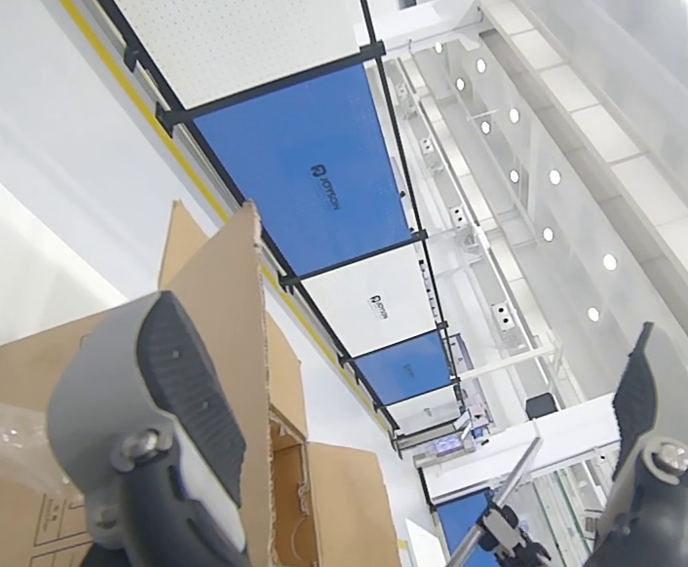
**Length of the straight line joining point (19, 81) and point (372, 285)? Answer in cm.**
276.3 centimetres

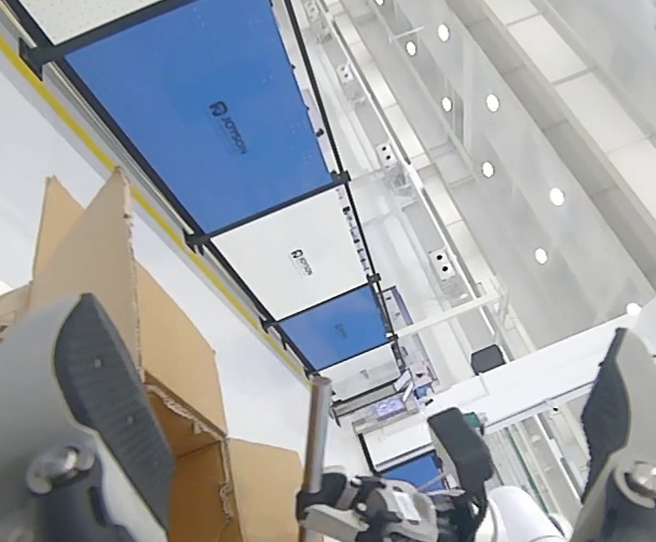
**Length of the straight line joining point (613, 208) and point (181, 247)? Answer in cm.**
700.8 centimetres

